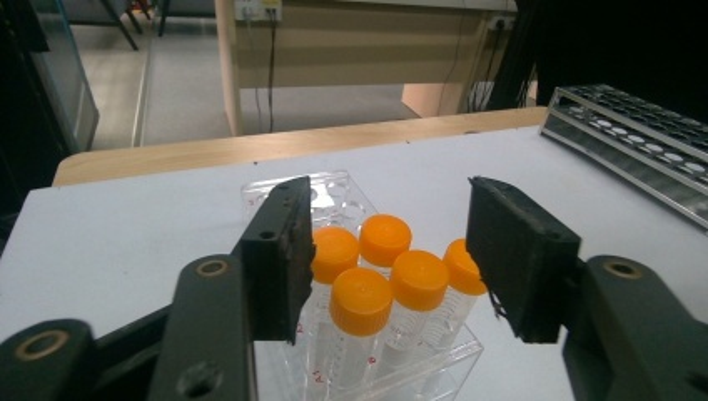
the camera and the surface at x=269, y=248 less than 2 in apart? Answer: No
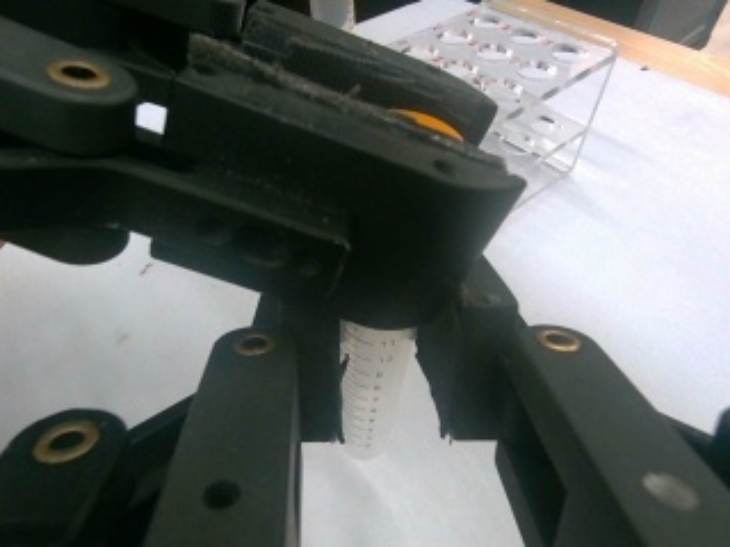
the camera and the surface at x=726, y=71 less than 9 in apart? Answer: No
